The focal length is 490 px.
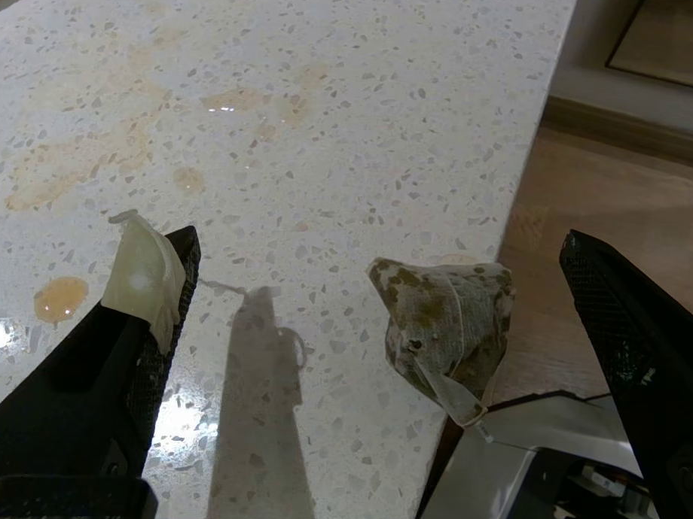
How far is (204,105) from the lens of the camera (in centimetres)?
18.0

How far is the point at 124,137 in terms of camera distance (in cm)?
17.4

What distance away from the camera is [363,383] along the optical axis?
0.14 meters

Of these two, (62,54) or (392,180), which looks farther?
(62,54)

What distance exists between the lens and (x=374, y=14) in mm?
196

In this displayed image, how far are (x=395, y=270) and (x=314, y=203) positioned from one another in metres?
0.05

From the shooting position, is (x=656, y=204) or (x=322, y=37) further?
(x=656, y=204)

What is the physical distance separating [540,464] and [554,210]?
0.62 metres

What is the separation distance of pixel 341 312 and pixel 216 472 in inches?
2.15

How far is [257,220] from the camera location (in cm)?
15.9

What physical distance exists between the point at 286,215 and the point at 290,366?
4.9 cm

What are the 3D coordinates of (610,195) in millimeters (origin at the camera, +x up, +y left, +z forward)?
(143, -596, 1114)

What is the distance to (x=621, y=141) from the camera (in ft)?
3.83

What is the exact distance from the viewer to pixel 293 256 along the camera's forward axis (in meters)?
0.15

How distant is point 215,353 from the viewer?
140 mm

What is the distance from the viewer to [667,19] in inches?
53.87

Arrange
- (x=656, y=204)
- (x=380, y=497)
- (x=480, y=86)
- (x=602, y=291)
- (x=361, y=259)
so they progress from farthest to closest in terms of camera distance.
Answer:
(x=656, y=204) → (x=480, y=86) → (x=361, y=259) → (x=380, y=497) → (x=602, y=291)

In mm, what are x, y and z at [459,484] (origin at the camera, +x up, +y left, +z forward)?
(-306, -154, 658)

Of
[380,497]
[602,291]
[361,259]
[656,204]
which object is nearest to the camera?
[602,291]

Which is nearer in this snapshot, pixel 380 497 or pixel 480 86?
pixel 380 497

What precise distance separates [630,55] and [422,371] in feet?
4.94

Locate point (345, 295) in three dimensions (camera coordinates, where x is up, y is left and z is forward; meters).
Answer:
(-0.011, 0.000, 0.147)

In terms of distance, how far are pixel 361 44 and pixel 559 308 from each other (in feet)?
3.10
